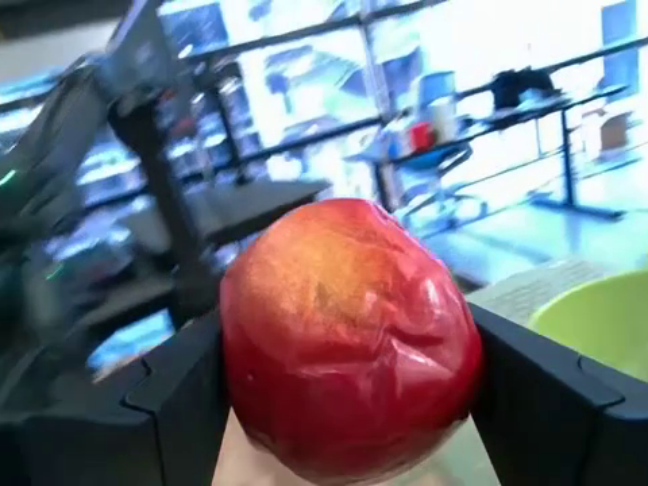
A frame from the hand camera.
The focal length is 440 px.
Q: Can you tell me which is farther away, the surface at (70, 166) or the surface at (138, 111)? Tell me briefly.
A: The surface at (138, 111), it's more distant.
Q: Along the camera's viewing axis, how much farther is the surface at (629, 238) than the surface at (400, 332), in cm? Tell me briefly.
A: 246.9 cm.
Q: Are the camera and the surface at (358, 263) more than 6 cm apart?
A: yes
